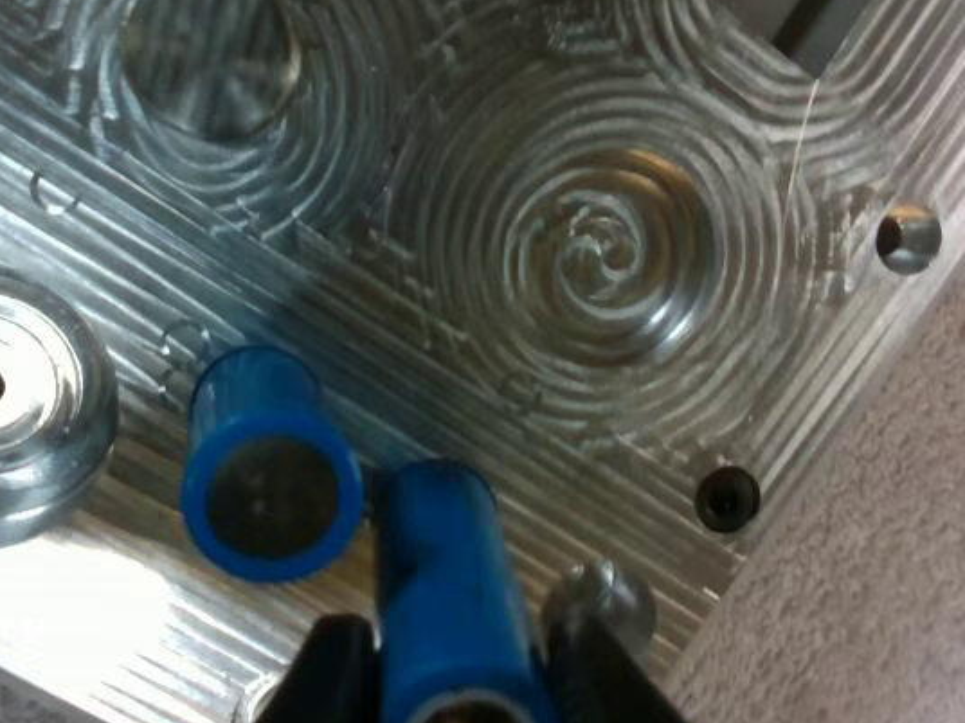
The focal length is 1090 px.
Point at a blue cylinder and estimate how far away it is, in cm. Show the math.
Pixel: (270, 491)
Opposite edges: (188, 464), (357, 464)
Size in pixels = 357 − 188 = 169 px
Actual size ≈ 1.7 cm
Distance from the camera = focal length × actual size / size in pixels = 1090 × 1.7 / 169 = 11.0 cm
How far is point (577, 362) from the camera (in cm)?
15.9
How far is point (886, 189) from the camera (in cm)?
16.0
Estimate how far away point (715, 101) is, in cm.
15.3
